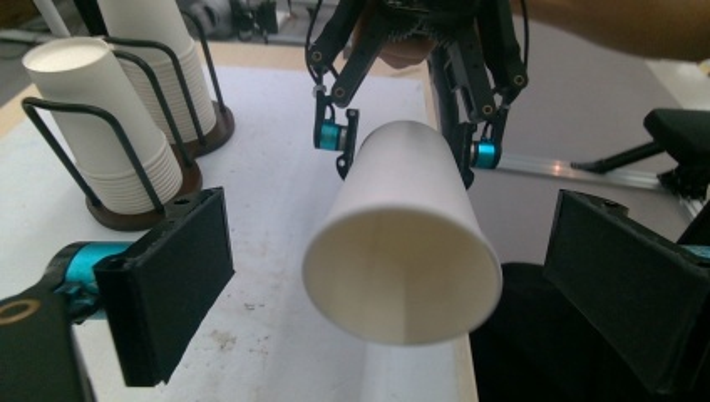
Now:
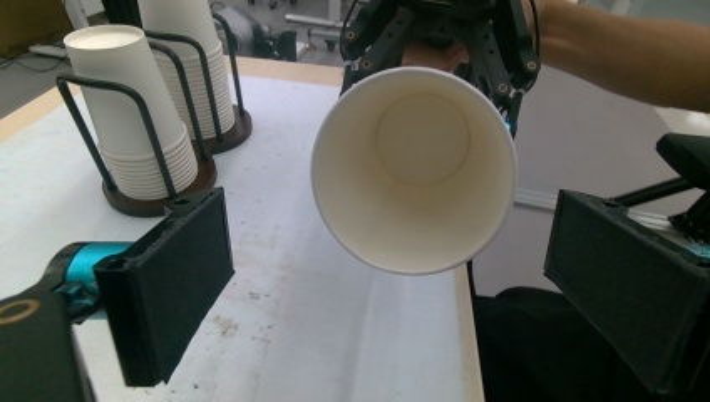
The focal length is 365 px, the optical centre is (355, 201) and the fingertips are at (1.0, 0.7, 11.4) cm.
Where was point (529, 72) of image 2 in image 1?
[516, 87]
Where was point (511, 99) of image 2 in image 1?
[497, 118]
